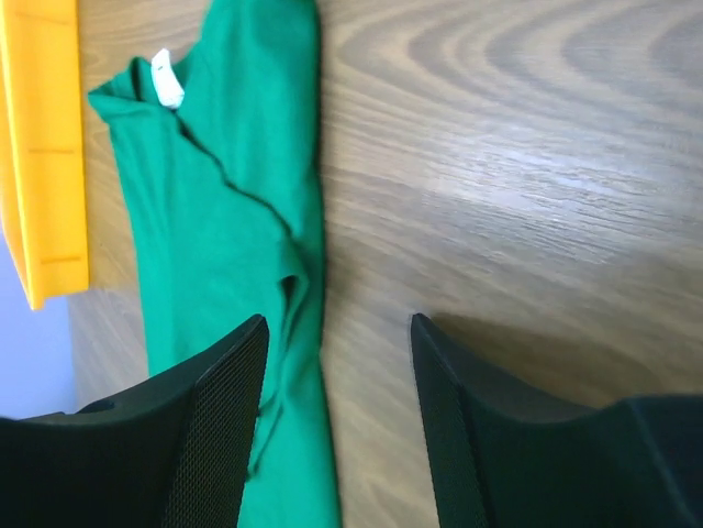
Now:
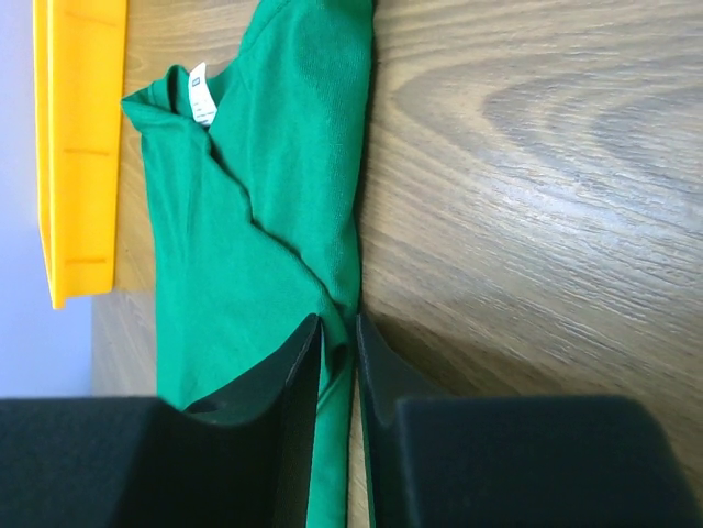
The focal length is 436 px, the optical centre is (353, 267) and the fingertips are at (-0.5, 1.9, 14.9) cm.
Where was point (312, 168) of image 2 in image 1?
[275, 128]
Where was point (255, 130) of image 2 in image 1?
[222, 103]
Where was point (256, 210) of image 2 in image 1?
[230, 175]
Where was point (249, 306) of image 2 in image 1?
[232, 262]
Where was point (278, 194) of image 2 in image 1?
[248, 156]
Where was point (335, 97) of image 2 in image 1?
[289, 63]
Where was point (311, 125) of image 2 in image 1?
[271, 90]
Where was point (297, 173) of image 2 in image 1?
[263, 134]
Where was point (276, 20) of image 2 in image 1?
[232, 3]
